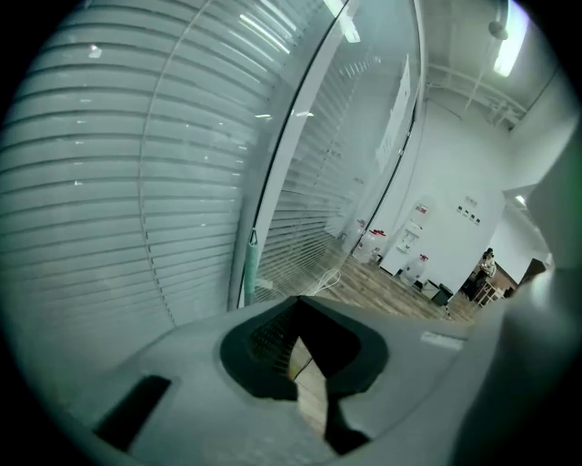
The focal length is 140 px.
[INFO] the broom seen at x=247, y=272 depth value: 24.7 centimetres
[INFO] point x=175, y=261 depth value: 18.3 centimetres
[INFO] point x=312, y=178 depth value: 33.2 centimetres
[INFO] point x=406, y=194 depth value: 185.9 centimetres
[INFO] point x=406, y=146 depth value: 157.3 centimetres
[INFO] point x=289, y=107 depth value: 16.3 centimetres
